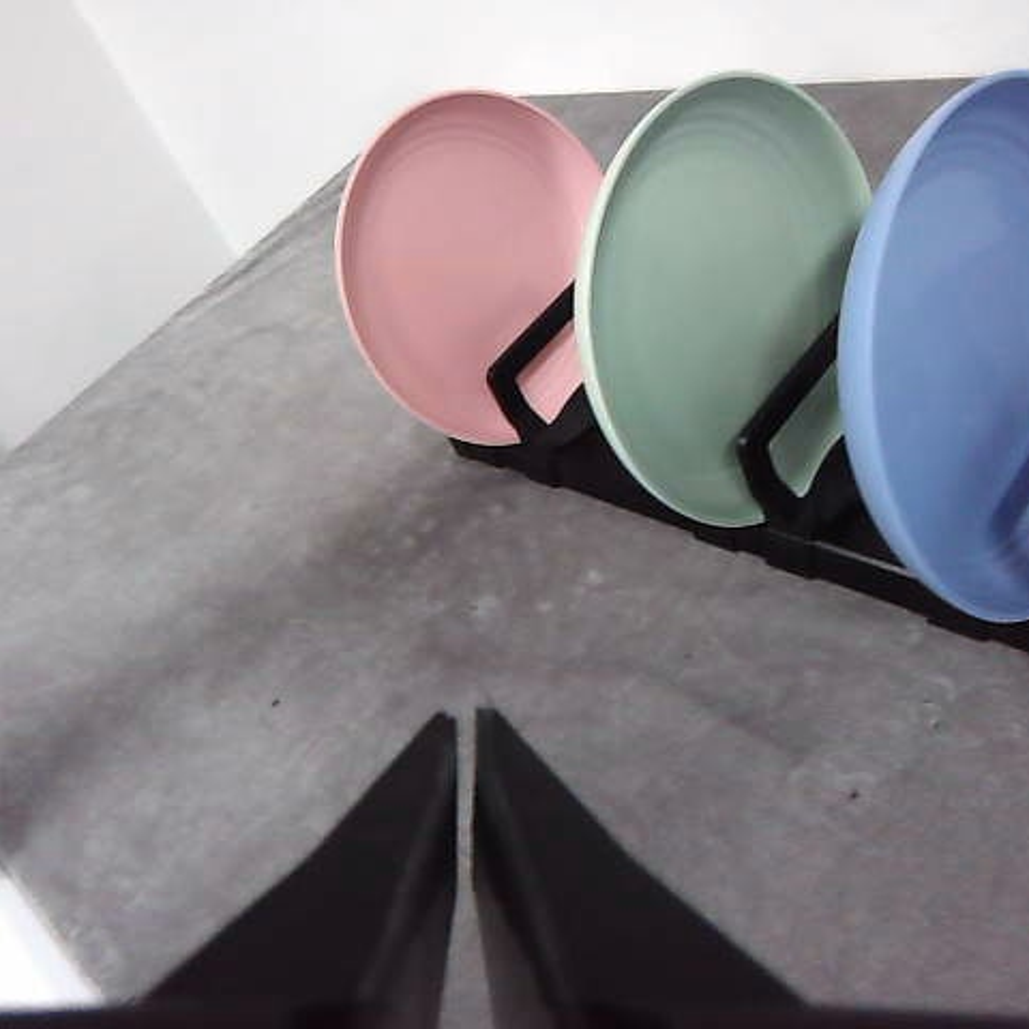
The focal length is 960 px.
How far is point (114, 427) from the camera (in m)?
0.834
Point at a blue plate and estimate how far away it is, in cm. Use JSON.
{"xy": [985, 320], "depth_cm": 38.8}
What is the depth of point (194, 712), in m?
0.555
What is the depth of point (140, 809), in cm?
52.0
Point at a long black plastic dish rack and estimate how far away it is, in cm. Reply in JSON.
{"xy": [817, 534], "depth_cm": 44.5}
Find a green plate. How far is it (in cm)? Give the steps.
Position in the image: (732, 202)
Endpoints: (637, 477), (779, 82)
Span in pixels = √((779 - 637)² + (477 - 82)²) = 420 px
True span ≈ 19.0 cm
Depth = focal length × true span / span in pixels = 960 × 19.0 / 420 = 43.4 cm
